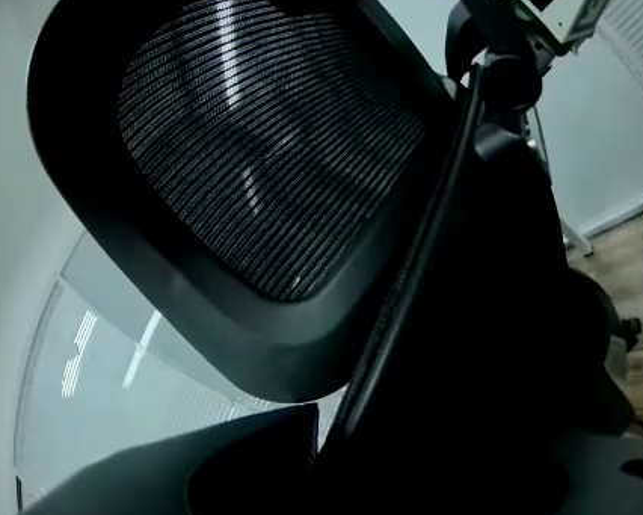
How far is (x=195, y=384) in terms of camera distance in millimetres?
853

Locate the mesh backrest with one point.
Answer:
[255,151]

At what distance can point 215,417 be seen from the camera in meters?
0.80

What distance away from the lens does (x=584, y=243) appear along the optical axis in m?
0.68

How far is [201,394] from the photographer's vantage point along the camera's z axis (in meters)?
0.84

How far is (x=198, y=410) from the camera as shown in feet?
2.66
